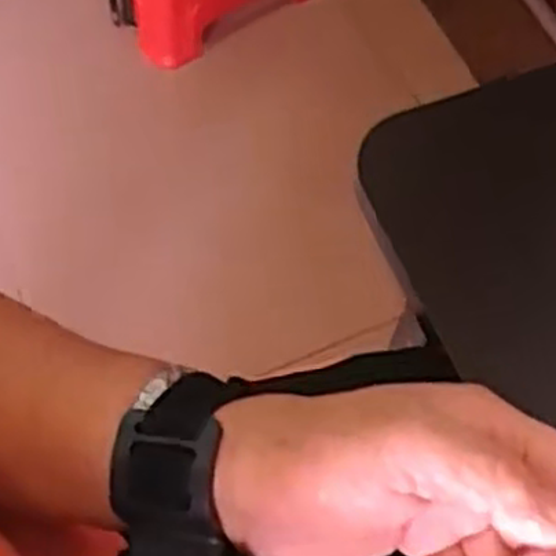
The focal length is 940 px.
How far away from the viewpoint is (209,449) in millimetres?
311

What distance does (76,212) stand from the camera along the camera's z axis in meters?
1.383

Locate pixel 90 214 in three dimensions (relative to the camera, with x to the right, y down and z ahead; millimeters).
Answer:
(-277, -97, 1388)

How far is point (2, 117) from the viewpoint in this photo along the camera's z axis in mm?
1331

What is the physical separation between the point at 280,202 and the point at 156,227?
7.37 inches

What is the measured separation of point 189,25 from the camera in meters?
1.296

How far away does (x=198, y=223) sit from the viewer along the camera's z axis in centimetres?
140.0

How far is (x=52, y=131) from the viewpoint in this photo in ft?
4.428

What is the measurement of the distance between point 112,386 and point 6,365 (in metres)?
0.039

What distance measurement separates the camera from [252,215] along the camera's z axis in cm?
140.6

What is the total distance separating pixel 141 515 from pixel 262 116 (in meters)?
1.104

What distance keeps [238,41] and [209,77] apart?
69mm

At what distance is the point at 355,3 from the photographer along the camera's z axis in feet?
4.376

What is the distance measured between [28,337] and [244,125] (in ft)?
3.457

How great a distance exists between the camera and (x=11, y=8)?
4.458ft

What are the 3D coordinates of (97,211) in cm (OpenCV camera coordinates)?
(-26.6, -10.1, 138.5)

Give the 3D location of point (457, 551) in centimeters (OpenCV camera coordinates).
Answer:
(6.3, 9.4, 33.9)
